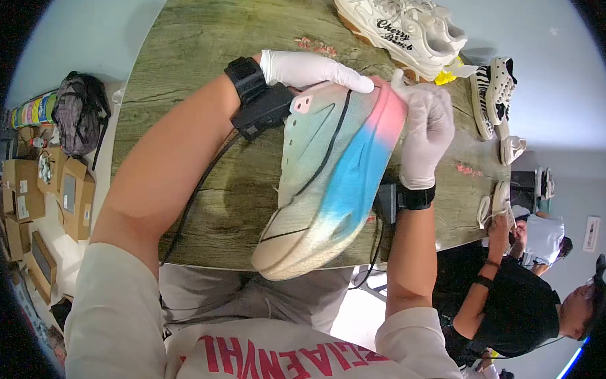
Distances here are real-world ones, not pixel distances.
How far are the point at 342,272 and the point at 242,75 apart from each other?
0.423 meters

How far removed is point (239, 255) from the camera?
272 millimetres

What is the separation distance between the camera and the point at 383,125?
220mm

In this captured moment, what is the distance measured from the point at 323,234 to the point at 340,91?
15.1cm

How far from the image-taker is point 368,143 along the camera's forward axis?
21.7 cm

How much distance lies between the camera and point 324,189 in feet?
0.637

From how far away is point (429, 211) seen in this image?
0.288m

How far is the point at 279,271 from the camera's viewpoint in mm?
188

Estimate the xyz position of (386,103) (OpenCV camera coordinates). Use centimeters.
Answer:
(9.9, -10.2, 21.9)

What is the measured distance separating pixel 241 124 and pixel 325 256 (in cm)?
16.3

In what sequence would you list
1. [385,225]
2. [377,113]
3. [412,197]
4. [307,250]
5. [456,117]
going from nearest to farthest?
[307,250], [377,113], [412,197], [385,225], [456,117]

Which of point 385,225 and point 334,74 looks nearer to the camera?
point 334,74

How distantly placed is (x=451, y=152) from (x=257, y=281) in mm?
517

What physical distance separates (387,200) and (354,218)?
0.129m

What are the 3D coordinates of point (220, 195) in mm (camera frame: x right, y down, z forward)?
(-110, 9, 262)

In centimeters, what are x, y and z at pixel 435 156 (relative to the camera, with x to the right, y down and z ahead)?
(17.6, -4.2, 23.3)

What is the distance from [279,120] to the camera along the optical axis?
0.218m

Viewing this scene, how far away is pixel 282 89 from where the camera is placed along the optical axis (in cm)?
21.6

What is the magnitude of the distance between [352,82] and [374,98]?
41mm

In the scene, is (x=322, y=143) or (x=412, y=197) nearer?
(x=322, y=143)

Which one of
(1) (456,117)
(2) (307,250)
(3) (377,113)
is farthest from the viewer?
(1) (456,117)

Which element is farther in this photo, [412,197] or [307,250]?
[412,197]

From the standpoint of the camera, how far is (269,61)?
0.651 feet
